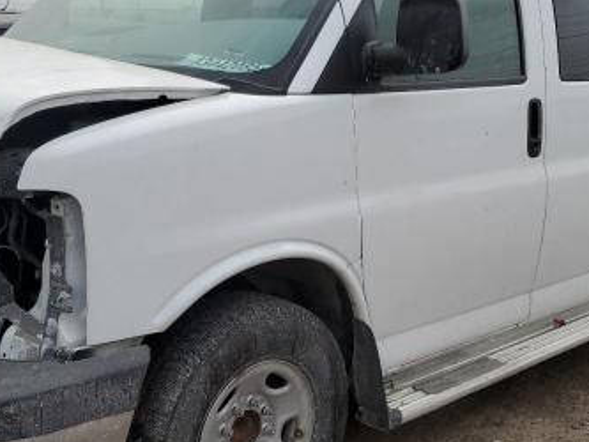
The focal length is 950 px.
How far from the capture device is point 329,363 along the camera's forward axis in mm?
3134

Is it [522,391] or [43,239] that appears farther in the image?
[522,391]

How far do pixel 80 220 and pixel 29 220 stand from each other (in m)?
0.38

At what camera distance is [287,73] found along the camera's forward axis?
2.94 m

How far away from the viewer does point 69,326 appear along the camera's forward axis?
8.16ft

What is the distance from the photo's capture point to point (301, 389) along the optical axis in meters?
3.09

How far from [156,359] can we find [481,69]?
171 cm

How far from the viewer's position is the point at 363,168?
3.14 metres

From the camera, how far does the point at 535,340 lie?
13.5 feet

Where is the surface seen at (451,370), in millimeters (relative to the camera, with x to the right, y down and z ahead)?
(603, 574, 3672)

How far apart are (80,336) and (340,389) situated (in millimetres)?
1048

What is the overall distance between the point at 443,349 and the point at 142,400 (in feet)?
4.60

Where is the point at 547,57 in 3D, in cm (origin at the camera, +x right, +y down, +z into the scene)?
(103, -66, 390)

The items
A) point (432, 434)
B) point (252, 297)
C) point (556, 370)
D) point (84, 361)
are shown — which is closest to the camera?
point (84, 361)

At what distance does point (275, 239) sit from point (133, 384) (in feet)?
2.13

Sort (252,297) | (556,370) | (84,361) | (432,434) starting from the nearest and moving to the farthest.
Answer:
(84,361)
(252,297)
(432,434)
(556,370)

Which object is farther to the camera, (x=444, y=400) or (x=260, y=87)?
(x=444, y=400)

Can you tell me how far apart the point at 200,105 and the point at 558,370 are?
311cm

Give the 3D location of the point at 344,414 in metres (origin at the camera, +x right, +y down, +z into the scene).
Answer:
(0.17, 0.66, 3.25)

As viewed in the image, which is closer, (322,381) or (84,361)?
(84,361)

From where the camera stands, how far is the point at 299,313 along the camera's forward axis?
9.93 feet

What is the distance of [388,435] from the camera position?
4.08m

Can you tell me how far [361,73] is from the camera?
10.1ft
